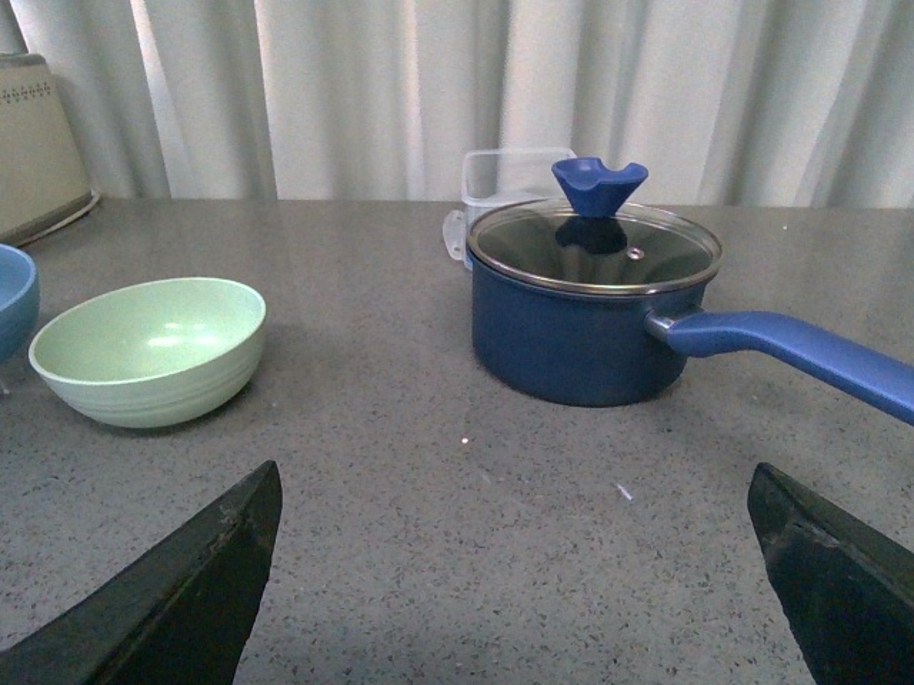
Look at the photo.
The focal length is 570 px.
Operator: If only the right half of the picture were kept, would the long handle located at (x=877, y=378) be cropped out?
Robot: no
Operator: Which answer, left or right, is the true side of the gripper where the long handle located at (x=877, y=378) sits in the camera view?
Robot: right
